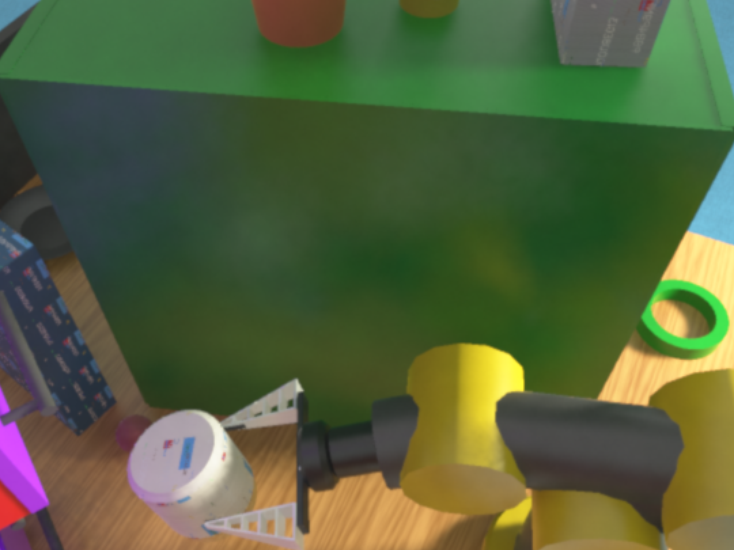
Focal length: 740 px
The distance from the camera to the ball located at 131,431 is 779 mm.
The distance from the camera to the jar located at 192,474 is 588 mm.
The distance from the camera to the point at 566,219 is 534 mm.
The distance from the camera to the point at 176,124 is 505 mm.
